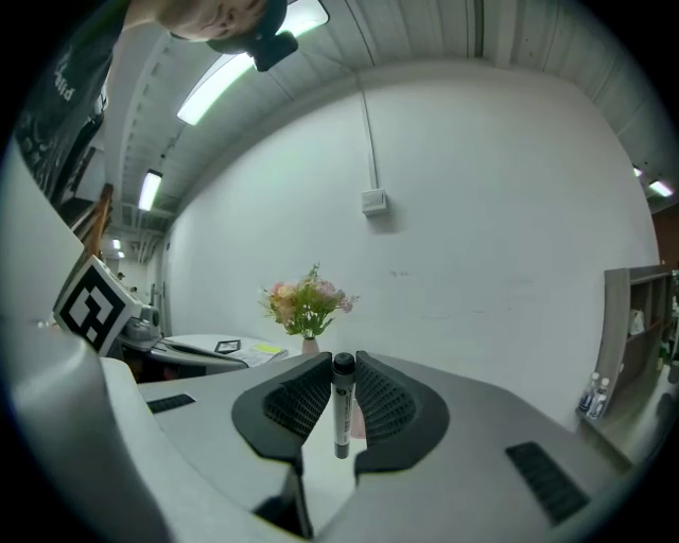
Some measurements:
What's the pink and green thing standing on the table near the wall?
It's a bunch of flowers in a pink vase.
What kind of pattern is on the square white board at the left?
black and white blocky fiducial pattern
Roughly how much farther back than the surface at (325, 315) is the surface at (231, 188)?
about 25.1 inches
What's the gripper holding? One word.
Marker
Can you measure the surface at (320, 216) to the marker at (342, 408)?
about 27.3 inches
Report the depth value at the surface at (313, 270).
about 15.3 inches
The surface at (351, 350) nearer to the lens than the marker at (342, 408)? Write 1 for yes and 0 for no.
0
